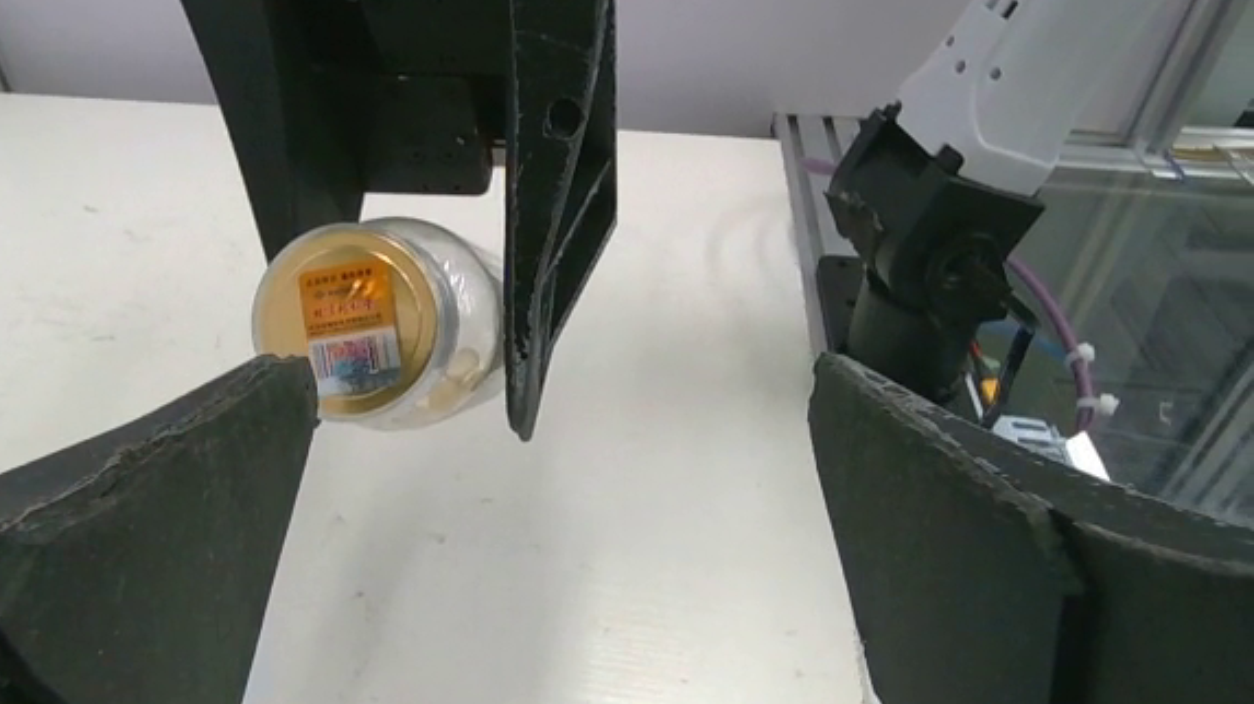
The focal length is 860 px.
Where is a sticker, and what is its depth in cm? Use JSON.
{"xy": [346, 298], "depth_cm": 17.0}
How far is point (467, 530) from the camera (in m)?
0.401
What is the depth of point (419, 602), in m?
0.372
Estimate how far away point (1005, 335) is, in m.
0.483
